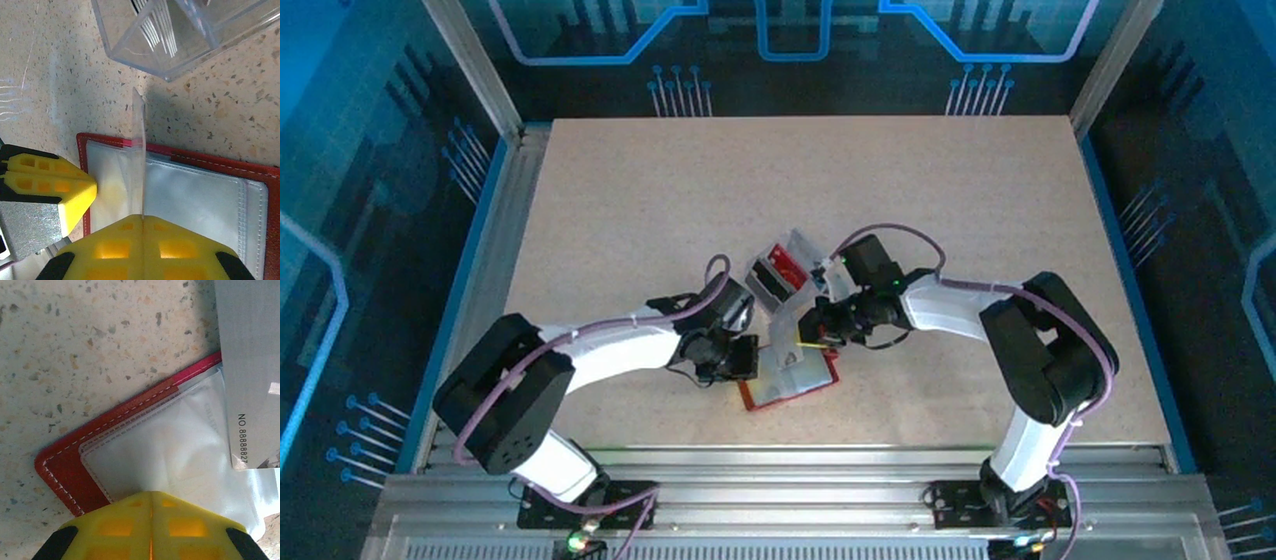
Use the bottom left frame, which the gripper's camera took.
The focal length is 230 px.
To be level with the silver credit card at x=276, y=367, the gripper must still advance 1.6 cm.
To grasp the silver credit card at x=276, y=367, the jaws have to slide right.
